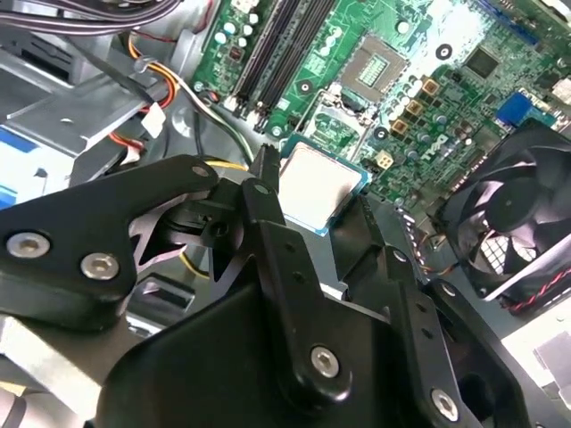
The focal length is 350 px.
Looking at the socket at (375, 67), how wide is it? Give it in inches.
approx. 1.5 in
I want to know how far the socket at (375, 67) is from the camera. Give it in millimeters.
approx. 267 mm
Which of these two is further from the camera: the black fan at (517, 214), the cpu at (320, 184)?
the black fan
